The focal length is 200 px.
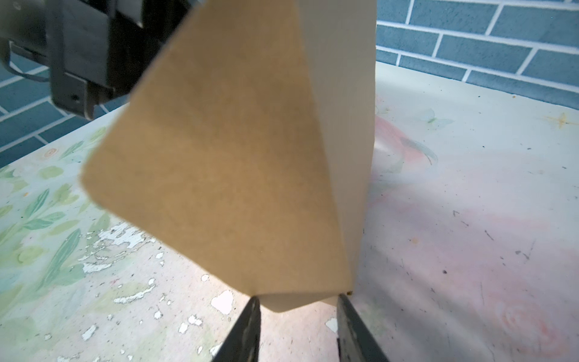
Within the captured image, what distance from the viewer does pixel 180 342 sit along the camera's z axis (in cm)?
17.5

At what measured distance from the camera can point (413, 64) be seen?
41.0 centimetres

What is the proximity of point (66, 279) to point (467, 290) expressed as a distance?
40.0 cm

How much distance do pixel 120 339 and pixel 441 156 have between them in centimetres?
38.6

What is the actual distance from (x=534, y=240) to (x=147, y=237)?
0.40 metres

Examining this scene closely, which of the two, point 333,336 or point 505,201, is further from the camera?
point 505,201

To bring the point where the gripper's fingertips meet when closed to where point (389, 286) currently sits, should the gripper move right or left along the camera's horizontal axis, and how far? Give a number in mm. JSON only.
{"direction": "right", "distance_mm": 84}

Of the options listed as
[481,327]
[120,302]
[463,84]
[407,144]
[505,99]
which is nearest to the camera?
[481,327]

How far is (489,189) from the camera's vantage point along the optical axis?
0.22 meters

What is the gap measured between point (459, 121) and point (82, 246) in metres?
0.51

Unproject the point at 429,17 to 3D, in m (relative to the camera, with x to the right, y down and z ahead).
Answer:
(0.232, -0.277, 0.350)

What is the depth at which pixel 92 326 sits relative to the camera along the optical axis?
0.19 metres

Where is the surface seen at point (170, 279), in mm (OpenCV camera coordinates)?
(-127, 86, 208)

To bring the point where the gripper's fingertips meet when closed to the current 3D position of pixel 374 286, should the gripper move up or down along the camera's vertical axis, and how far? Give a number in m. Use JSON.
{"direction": "down", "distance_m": 0.030}

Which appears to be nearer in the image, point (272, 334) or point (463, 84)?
point (272, 334)

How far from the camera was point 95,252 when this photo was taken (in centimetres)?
23.9

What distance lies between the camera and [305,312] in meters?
0.18

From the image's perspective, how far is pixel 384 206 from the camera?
0.740ft

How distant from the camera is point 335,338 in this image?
0.533ft

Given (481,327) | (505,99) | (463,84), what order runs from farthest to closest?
1. (463,84)
2. (505,99)
3. (481,327)

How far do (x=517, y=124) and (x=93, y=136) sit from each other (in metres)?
0.69

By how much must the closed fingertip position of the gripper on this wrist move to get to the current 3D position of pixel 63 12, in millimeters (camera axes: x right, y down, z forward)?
(-77, -107, -25)

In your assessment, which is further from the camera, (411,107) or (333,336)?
(411,107)

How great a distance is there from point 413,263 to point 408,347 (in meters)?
0.06

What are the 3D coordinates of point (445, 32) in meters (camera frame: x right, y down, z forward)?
(0.258, -0.252, 0.348)

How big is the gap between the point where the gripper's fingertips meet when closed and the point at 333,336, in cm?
9.7

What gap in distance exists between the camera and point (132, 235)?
245 mm
